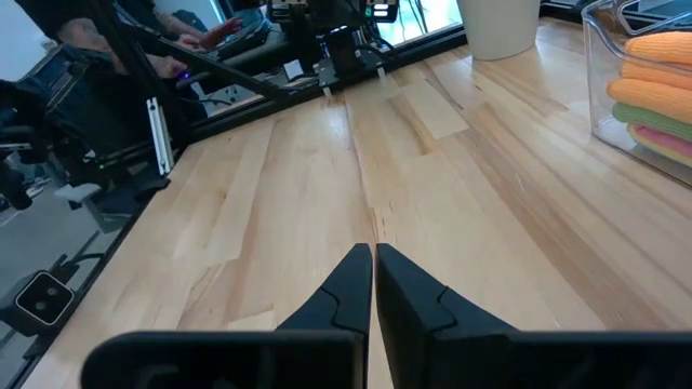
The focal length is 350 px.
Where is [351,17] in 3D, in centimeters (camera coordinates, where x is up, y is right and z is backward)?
(24.1, 1.1, -47.1)

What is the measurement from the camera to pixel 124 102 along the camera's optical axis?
799 millimetres

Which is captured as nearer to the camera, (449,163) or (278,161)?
(449,163)

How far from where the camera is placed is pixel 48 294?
349 millimetres

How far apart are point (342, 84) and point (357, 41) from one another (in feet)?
0.283

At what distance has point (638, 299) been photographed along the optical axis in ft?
0.640

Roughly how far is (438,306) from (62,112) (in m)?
0.878

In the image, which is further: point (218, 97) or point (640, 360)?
point (218, 97)

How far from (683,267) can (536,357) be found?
0.801ft

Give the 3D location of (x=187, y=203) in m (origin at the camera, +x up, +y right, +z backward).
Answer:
(-0.011, -0.219, -0.488)

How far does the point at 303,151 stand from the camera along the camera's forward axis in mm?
503

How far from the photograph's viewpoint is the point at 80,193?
677 mm

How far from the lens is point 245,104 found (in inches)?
28.84

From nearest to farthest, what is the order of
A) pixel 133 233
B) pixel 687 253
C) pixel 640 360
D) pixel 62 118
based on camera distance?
pixel 640 360 < pixel 687 253 < pixel 133 233 < pixel 62 118

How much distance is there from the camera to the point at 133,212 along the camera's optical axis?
1.724ft

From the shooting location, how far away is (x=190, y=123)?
706mm

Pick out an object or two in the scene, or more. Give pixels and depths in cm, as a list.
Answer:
- bin wall [600,75]: 29.3 cm

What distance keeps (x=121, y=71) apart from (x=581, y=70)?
741 millimetres
